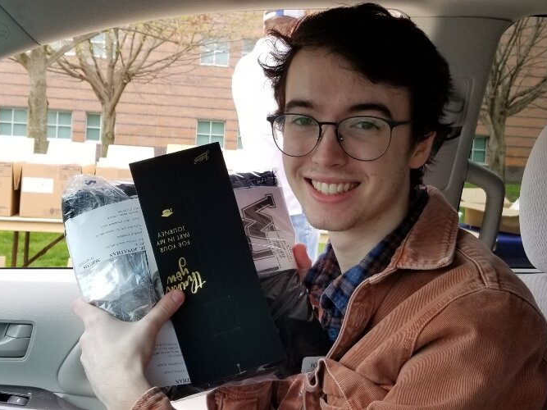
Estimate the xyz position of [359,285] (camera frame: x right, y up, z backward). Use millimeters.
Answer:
(157, -148, -1342)

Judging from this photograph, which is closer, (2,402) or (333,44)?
(333,44)

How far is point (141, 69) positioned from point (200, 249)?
294cm

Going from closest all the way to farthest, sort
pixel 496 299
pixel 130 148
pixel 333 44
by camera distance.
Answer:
1. pixel 496 299
2. pixel 333 44
3. pixel 130 148

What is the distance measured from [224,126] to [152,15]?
166cm

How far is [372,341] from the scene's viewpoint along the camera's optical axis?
1.29 m

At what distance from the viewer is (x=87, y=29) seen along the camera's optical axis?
1.82m

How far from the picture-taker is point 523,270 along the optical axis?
2.46 meters

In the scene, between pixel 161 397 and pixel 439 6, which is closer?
pixel 161 397

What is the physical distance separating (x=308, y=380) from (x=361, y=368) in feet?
0.43

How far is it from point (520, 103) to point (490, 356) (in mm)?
1841

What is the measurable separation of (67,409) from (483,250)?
1.41 metres

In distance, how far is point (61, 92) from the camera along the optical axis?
3.73 meters

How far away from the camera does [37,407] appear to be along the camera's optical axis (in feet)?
7.14

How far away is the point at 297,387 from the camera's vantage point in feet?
5.21

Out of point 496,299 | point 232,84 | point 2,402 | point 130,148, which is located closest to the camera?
point 496,299

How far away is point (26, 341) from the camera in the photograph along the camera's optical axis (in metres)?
2.25

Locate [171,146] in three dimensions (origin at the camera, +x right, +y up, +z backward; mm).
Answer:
(-386, 223, -2779)

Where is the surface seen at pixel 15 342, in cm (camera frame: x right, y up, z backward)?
(-79, -42, -224)

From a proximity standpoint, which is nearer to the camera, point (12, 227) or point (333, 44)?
point (333, 44)

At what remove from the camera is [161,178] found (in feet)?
4.50

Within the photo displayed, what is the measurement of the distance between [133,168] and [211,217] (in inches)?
6.8

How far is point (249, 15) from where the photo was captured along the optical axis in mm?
2695
